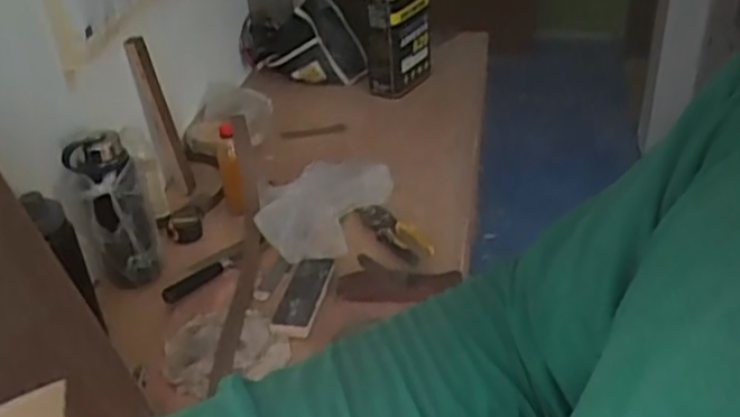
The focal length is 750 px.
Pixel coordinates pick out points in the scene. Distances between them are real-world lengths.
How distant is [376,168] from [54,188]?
1.827ft

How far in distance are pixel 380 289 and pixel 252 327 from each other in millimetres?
205

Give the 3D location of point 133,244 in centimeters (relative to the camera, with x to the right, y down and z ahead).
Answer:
(-36.6, 5.7, 117.1)

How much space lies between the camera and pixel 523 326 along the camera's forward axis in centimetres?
41.2

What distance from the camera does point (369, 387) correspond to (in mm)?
394

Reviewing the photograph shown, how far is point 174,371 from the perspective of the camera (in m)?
1.073

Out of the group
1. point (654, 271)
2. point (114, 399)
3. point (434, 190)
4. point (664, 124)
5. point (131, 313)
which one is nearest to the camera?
point (654, 271)

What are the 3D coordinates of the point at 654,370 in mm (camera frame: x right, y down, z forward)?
(95, 54, 253)

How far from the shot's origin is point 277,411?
14.62 inches

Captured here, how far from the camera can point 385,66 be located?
1673 mm

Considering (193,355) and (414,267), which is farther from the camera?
(414,267)

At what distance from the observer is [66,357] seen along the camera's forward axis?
29.97 inches

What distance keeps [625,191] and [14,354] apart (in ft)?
1.894

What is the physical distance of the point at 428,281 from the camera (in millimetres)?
1180

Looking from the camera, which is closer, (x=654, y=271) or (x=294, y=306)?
(x=654, y=271)

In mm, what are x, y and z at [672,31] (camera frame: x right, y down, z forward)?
(970, -567, 2422)

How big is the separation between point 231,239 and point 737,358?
46.19 inches

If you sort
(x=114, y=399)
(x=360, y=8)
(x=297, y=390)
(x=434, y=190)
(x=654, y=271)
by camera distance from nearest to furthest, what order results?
(x=654, y=271), (x=297, y=390), (x=114, y=399), (x=434, y=190), (x=360, y=8)

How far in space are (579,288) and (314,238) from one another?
0.898 metres

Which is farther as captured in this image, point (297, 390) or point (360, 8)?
point (360, 8)

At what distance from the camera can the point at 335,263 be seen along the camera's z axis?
1.217 m

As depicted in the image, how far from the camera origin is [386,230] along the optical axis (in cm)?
127.9

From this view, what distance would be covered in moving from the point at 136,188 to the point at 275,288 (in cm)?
26.4
